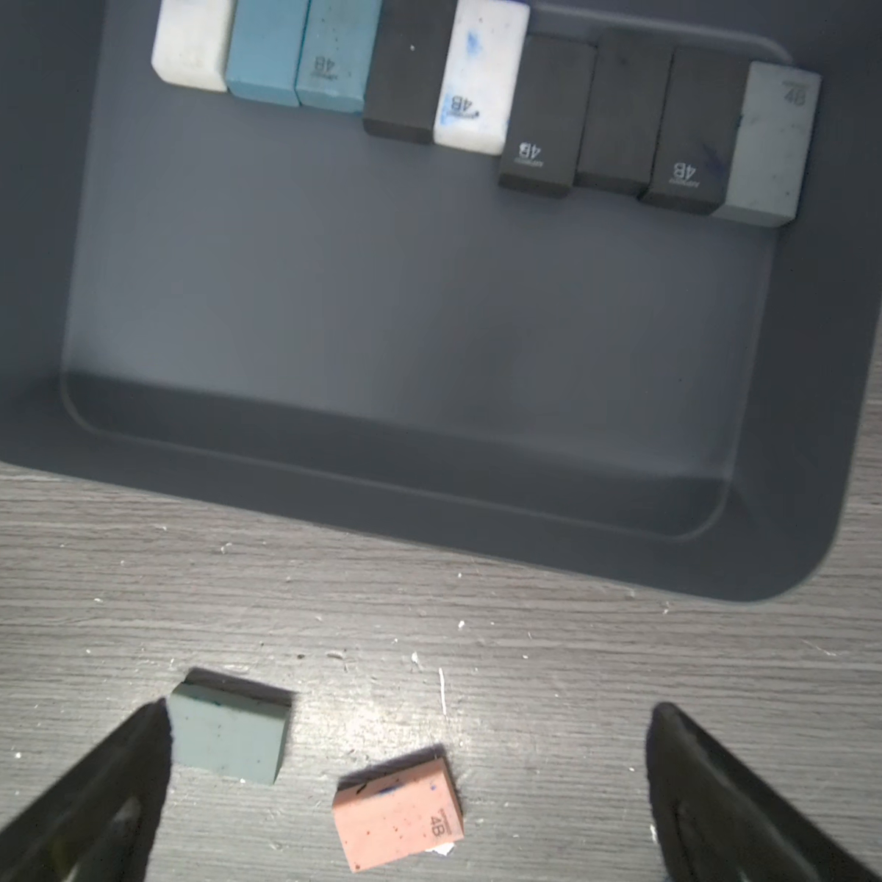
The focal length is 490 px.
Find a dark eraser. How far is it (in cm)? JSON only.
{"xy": [556, 62], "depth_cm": 16.7}
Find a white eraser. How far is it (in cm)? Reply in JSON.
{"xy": [483, 99], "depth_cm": 16.7}
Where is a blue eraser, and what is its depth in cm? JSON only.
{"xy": [346, 38], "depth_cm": 16.8}
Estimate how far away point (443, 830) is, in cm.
18.2
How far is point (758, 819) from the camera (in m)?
0.06
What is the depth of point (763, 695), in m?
0.18
